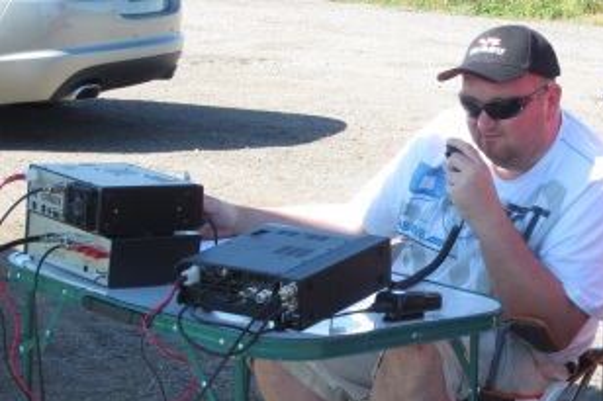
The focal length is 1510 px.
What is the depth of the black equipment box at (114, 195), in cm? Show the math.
Edge pixels: (27, 200), (203, 200)
Actual size ≈ 39.8 cm
Size in the image = 203 - 27 = 176 px
Depth = focal length * actual size / size in the image = 1510 * 39.8 / 176 = 341.5 cm
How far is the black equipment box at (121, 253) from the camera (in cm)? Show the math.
Edge pixels: (25, 229), (199, 250)
Actual size ≈ 39.7 cm
Size in the image = sqrt((199 - 25)^2 + (250 - 229)^2) = 175 px
Depth = focal length * actual size / size in the image = 1510 * 39.7 / 175 = 342.6 cm
